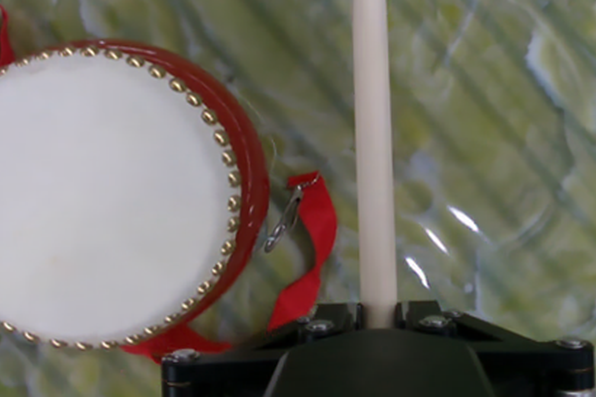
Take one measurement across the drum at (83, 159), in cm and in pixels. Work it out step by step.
Physical size ≈ 16.4 cm
Edges: (41, 53), (154, 335)
Apparent size = √((154 - 41)² + (335 - 53)²) = 304 px
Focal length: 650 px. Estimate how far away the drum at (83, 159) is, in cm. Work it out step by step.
Depth = focal length × physical size / apparent size = 650 × 16.4 / 304 = 35.1 cm
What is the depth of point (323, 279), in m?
0.479
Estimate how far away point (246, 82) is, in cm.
46.7
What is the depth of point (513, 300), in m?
0.489
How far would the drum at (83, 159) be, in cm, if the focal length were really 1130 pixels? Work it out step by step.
Depth = focal length × physical size / apparent size = 1130 × 16.4 / 304 = 61.0 cm
